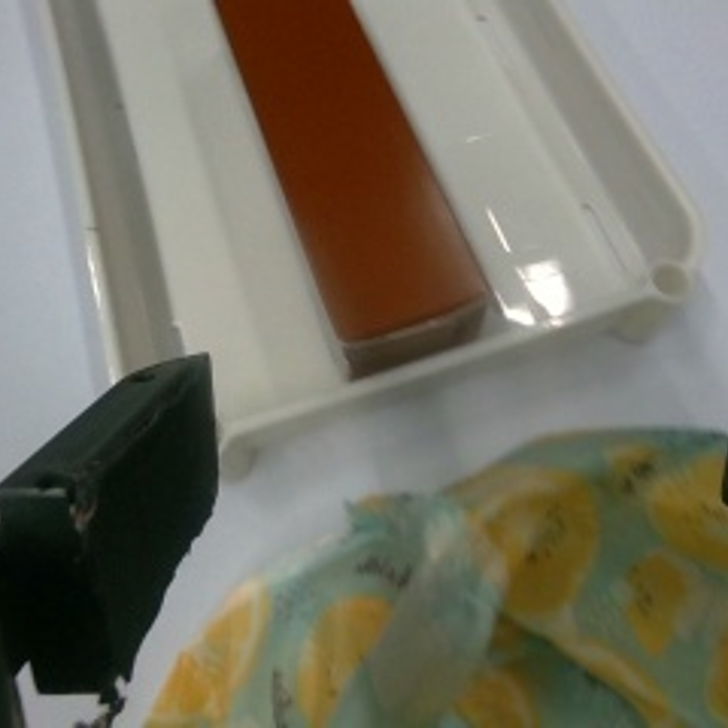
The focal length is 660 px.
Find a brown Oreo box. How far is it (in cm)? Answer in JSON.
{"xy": [380, 238], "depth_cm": 20.4}
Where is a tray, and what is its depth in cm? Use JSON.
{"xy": [568, 201], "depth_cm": 28.0}
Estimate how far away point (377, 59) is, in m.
0.231
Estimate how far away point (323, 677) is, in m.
0.174
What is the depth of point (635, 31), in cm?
32.1
